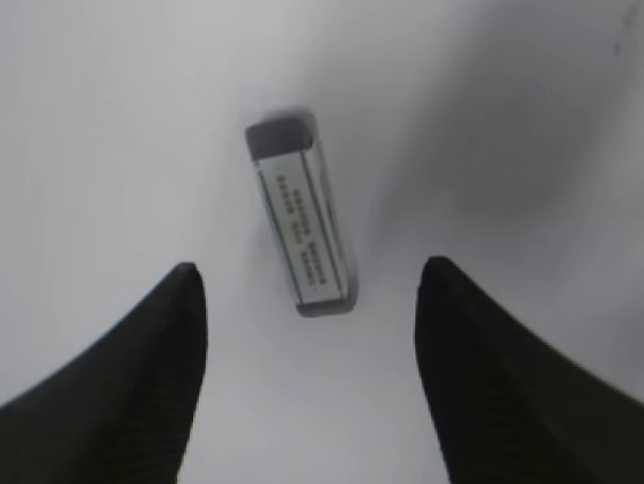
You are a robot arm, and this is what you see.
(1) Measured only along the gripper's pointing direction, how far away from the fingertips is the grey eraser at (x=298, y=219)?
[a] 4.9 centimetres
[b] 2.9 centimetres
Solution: b
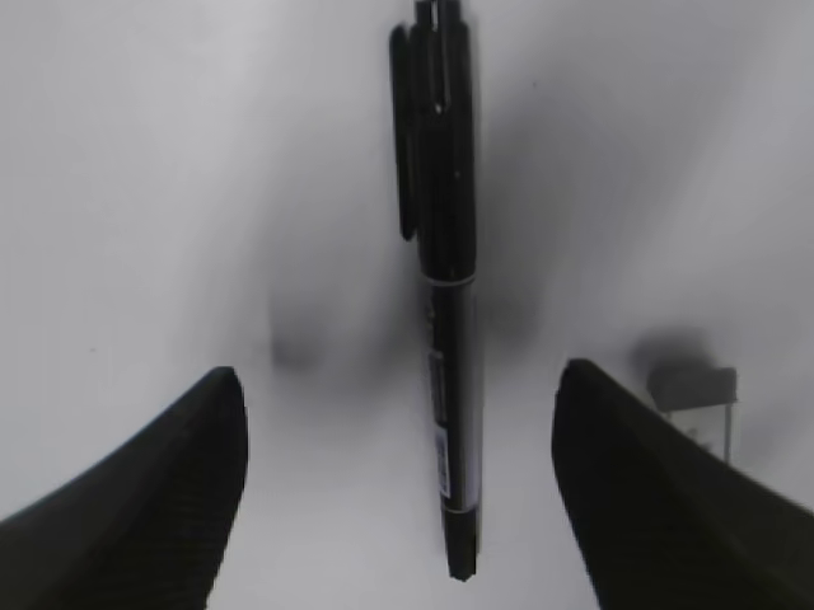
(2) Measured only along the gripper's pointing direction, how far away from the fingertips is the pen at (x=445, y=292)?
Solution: 0.7 centimetres
